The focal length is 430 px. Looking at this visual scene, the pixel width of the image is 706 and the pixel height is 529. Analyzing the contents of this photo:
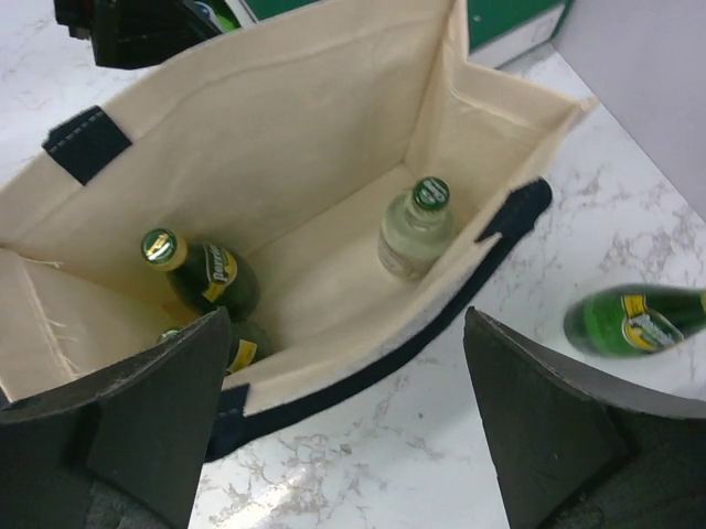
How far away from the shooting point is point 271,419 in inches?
8.55

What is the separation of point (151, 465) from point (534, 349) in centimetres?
9.2

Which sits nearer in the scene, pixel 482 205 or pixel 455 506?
pixel 482 205

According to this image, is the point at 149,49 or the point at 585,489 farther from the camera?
the point at 149,49

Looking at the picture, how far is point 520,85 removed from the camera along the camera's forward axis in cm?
23.7

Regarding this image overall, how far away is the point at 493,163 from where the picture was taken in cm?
31.2

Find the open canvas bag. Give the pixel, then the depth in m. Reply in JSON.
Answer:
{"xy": [277, 132], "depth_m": 0.327}

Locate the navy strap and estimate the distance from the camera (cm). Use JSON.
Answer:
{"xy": [519, 213], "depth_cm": 21.7}

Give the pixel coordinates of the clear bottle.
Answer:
(416, 228)

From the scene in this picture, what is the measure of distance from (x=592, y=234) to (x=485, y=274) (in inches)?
11.41

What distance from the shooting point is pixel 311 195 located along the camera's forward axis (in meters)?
0.43

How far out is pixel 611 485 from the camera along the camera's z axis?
0.07m

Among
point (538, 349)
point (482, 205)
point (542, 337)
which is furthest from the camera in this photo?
point (542, 337)

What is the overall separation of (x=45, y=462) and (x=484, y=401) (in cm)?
10.9

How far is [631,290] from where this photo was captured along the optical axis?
1.186ft

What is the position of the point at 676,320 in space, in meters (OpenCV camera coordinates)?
(0.244, 0.041, 0.319)

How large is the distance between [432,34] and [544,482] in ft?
0.92

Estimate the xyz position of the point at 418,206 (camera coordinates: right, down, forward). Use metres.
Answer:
(0.050, -0.043, 0.319)

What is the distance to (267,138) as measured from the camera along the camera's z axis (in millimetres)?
328

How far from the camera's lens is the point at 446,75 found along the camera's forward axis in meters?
0.28
